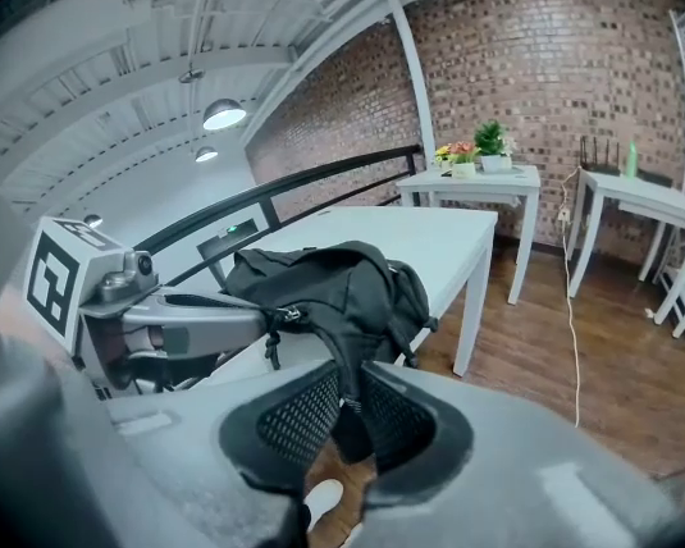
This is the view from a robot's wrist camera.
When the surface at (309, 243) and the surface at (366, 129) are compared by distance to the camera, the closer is the surface at (309, 243).
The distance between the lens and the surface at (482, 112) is 1013 mm.
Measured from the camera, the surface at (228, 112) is 1502 mm away.
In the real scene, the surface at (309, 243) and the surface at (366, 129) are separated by 2094 mm, point to point.
